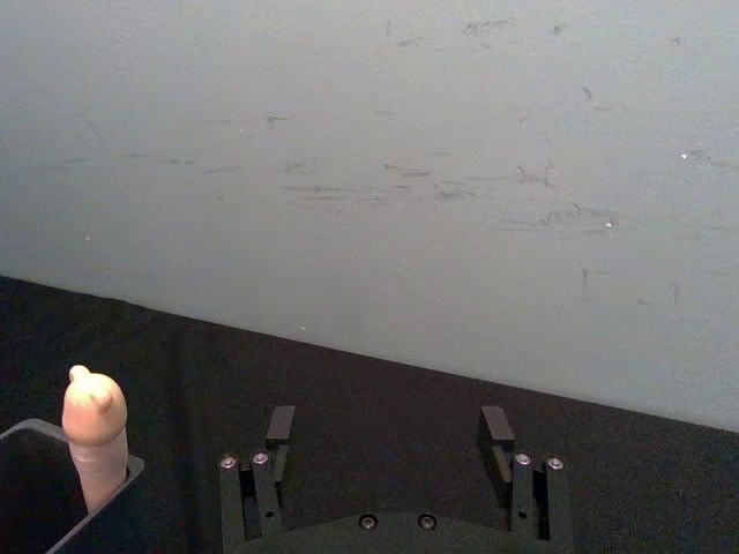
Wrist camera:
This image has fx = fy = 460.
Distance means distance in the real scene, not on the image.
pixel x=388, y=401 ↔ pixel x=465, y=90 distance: 25.1 cm.
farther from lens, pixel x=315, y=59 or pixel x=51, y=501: Pixel x=315, y=59.
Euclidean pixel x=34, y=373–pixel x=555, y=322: 46.8 cm.
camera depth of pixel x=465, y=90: 33.0 cm.
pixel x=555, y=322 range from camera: 37.4 cm.
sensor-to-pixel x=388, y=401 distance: 38.1 cm.
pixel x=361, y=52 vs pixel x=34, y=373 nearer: Pixel x=361, y=52.
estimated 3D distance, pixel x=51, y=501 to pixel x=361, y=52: 33.5 cm.
